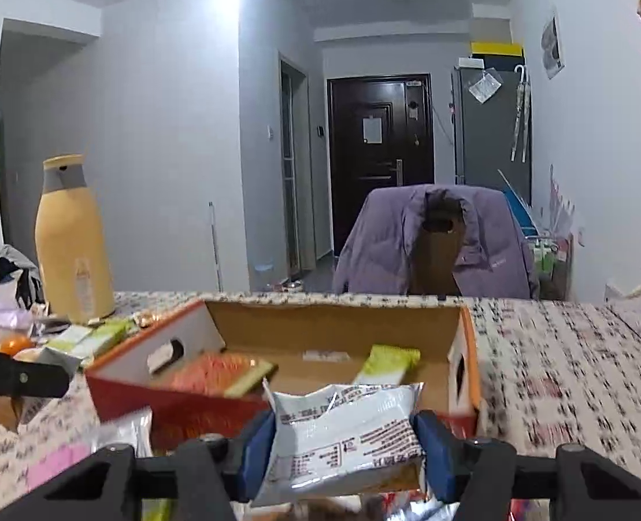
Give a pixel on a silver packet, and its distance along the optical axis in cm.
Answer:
(345, 436), 12.9 cm

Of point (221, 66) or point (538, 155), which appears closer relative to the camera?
point (538, 155)

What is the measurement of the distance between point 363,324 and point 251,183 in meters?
2.740

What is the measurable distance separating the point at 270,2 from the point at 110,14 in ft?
4.529

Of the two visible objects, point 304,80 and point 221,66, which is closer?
point 221,66

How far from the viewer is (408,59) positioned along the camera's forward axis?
444.9cm

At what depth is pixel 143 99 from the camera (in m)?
2.984

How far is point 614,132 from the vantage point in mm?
1277

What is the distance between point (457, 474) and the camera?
8.1 cm

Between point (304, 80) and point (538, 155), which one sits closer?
point (538, 155)

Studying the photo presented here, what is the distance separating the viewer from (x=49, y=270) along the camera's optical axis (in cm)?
67.8

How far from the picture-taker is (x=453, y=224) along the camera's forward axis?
127.2cm

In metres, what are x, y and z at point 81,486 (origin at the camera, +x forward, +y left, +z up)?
(0.068, 0.049, -0.043)

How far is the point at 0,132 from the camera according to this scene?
11.344 ft

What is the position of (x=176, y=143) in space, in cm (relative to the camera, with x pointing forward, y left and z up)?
(298.1, 106.2, 88.1)

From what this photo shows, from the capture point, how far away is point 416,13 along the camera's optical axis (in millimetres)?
3883

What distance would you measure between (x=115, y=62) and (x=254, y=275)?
2153 millimetres

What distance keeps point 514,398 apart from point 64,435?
45.8 centimetres
